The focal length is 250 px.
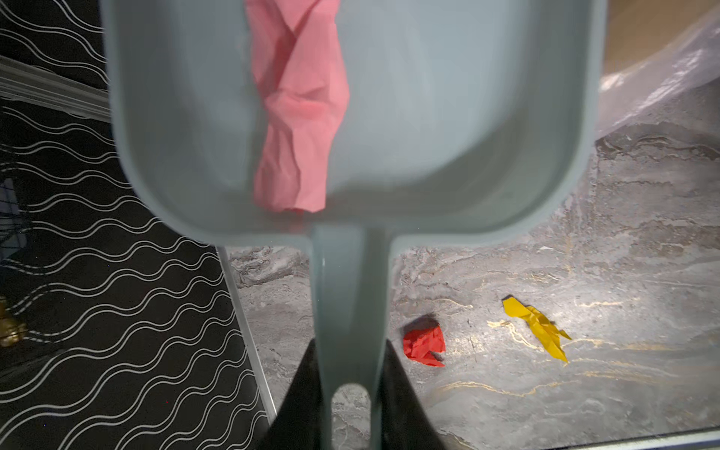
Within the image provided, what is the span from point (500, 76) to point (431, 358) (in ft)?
1.311

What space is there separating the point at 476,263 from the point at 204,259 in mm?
528

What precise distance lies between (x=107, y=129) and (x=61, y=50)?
0.411ft

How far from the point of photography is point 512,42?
0.071 meters

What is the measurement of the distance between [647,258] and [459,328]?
9.55 inches

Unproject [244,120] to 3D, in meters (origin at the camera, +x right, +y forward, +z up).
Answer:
(-0.037, 0.085, 0.029)

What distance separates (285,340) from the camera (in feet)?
1.534

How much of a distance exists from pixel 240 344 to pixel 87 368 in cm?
24.6

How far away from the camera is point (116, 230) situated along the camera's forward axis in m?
0.413

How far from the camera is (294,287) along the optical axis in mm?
462

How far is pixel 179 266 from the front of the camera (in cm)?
48.3

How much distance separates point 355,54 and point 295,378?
0.091 m

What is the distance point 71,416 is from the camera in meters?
0.299

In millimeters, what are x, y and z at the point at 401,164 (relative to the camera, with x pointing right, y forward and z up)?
(16, 83, 15)

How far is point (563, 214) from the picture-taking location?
0.339 m

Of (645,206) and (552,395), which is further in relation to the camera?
(552,395)

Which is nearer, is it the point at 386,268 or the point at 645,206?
the point at 386,268

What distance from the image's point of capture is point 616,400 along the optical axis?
32.4 cm

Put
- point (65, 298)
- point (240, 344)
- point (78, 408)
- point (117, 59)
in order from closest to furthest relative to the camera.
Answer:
point (117, 59) → point (78, 408) → point (65, 298) → point (240, 344)

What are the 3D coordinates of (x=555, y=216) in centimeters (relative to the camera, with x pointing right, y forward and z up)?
(27.4, 34.2, -0.7)

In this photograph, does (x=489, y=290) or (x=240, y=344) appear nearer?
(x=489, y=290)

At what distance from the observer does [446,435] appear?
0.387 metres

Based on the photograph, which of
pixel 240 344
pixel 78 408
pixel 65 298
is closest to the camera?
pixel 78 408
